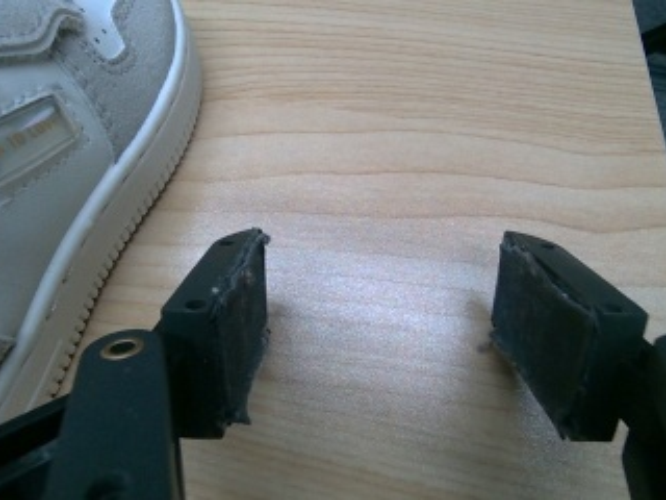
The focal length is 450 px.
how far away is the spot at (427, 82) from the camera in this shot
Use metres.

0.148 metres

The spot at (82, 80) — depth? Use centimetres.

10.3 centimetres

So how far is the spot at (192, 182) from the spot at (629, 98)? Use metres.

0.140 metres

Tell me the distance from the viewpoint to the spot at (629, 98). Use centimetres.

14.4 centimetres

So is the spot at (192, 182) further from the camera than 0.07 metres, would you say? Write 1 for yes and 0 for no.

1

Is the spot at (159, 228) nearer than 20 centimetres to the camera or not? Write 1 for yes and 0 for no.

1

